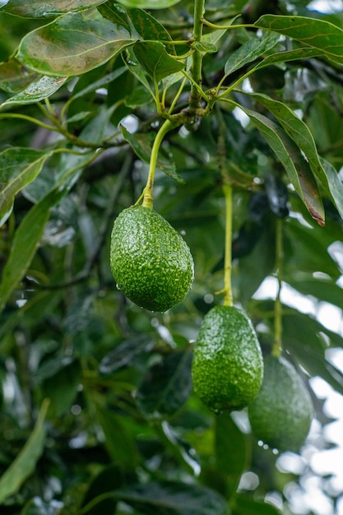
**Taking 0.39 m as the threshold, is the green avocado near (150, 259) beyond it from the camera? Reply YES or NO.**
YES

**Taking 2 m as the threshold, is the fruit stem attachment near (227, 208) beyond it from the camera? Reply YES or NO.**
NO

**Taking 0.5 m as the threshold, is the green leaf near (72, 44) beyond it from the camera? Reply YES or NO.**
YES

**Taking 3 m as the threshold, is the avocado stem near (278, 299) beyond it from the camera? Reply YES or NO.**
NO

